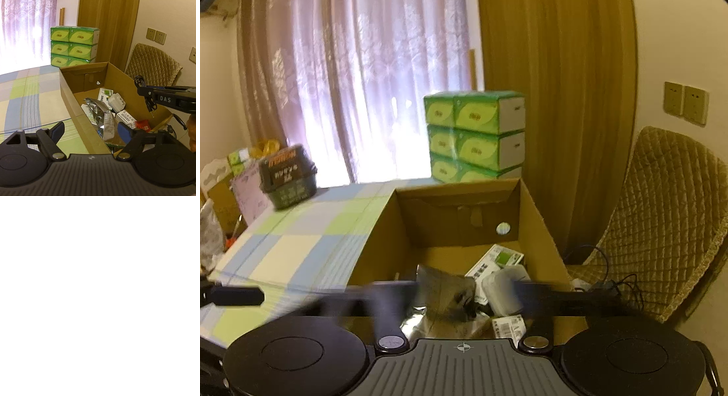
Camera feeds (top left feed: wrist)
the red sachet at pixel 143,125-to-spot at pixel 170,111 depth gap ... 0.376 m
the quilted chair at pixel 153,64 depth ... 0.687 m
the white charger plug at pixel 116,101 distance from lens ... 0.384 m
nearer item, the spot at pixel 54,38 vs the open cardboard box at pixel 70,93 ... The open cardboard box at pixel 70,93
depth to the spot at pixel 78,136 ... 0.321 m
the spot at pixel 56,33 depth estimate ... 0.511 m
